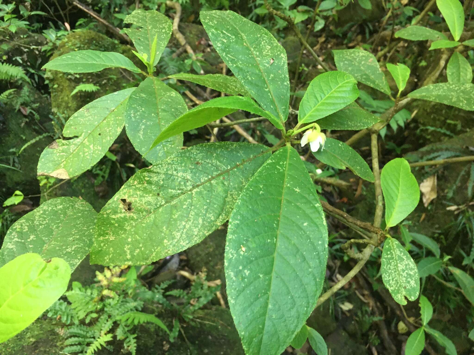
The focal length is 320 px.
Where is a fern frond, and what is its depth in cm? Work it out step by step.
Location: (85, 88)
Edges: (70, 93), (99, 87)
Size in the image = √((99 - 70)² + (93 - 87)²) = 30 px
Real size ≈ 8.5 cm
Distance = focal length × real size / size in the image = 320 × 8.5 / 30 = 90.7 cm
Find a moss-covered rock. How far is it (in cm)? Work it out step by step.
Location: (95, 78)
Edges: (51, 102), (124, 45)
Size in the image = √((124 - 51)² + (102 - 45)²) = 93 px
Real size ≈ 28.3 cm
Distance = focal length × real size / size in the image = 320 × 28.3 / 93 = 97.4 cm
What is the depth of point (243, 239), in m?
0.339
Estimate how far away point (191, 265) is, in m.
1.040
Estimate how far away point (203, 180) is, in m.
0.392
